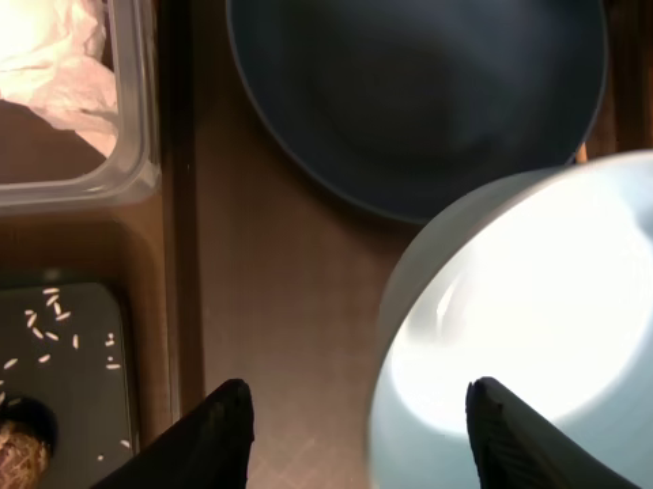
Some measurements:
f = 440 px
Not the pixel distance, the real one: how far is point (295, 417) from point (399, 174)? (Unit: cm) 15.0 cm
Tell me the distance between the camera and point (399, 174). (Unit: cm) 25.6 cm
When you look at this photo, can you tell me which of the two, point (517, 265) or point (57, 266), is positioned farther away from the camera that took it? Point (57, 266)
What depth would a depth sensor at the camera report for point (163, 166)? (Unit: cm) 24.0 cm
How far is it from point (163, 166) over to point (378, 232)? (Unit: cm) 12.3 cm
Give the depth of point (369, 163) relative to the camera. (Unit: cm) 25.4 cm
What distance is there between point (517, 265) and point (369, 163)? (Unit: cm) 14.1 cm
